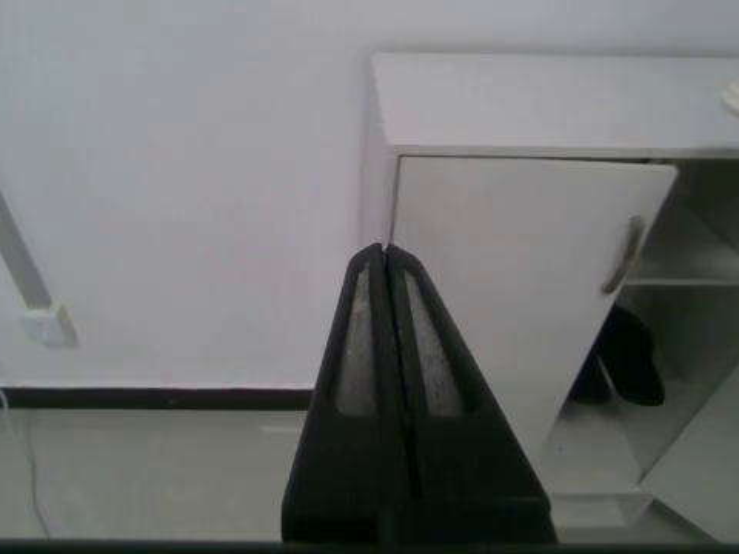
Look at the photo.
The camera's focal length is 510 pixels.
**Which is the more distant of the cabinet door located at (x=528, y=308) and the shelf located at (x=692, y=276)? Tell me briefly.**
The shelf is further away.

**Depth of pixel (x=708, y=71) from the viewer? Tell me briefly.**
The camera is 0.634 metres from pixel (x=708, y=71).

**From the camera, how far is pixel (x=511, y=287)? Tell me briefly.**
I'd estimate 0.526 metres.

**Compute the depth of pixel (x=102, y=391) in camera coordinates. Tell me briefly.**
About 1.043 metres.

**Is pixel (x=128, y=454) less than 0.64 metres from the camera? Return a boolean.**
False

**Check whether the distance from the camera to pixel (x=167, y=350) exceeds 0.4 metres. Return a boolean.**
True

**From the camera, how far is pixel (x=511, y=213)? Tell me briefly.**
Approximately 0.467 metres.

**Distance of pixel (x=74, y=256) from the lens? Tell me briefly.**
It's about 0.828 metres away.

